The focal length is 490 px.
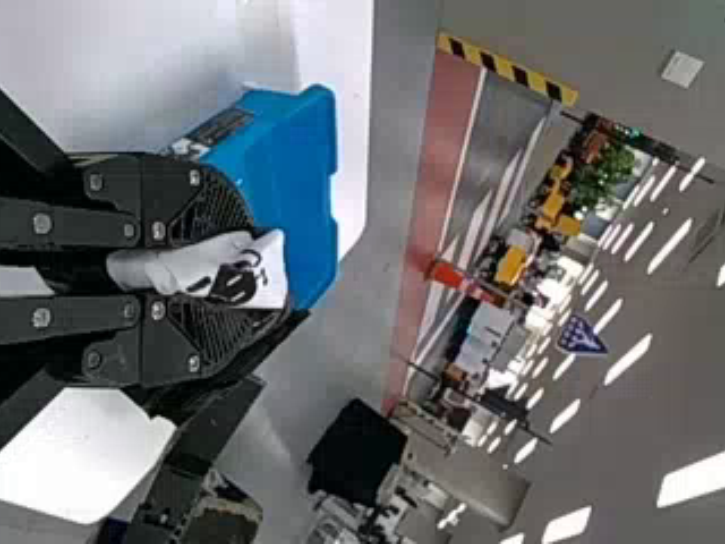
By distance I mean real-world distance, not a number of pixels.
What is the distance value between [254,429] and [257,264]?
125.03 inches

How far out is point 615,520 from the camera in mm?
3742

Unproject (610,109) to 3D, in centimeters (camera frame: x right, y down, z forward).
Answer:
(119.2, -78.0, 224.0)

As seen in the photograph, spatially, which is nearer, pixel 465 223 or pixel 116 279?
pixel 116 279

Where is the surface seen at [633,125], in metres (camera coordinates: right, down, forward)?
(1.292, -0.699, 2.214)

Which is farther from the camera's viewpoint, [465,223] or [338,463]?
[465,223]

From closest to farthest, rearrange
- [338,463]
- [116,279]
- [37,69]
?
[116,279], [37,69], [338,463]

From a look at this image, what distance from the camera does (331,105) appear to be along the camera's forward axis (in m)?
0.462

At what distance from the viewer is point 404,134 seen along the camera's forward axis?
2.902m

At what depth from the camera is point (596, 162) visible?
9.406m

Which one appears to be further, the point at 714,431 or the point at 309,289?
the point at 714,431

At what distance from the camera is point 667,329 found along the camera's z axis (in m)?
4.776

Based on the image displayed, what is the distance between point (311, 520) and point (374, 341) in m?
3.065

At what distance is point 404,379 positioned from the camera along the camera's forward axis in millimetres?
6948

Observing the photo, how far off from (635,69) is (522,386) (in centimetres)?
696.3

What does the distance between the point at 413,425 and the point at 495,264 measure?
2994mm

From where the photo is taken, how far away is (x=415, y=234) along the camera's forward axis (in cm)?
413.5

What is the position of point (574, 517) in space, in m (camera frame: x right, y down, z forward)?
(2.023, 2.354, 4.488)

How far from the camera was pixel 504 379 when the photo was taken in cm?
820.5

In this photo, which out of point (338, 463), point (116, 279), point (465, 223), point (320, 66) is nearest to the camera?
point (116, 279)

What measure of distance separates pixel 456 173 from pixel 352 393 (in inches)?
93.53

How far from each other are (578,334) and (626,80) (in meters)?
2.955

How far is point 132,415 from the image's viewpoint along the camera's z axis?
0.582m
